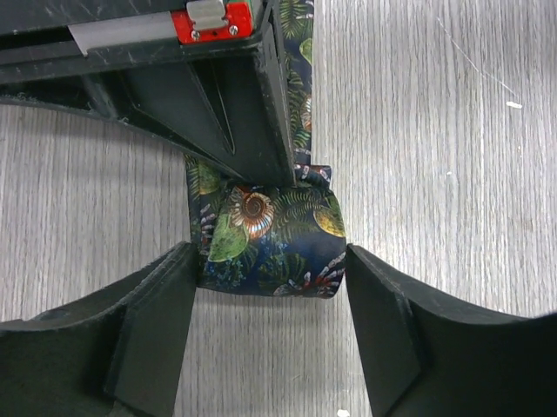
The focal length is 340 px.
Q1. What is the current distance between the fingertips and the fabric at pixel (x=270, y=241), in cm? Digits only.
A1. 1.9

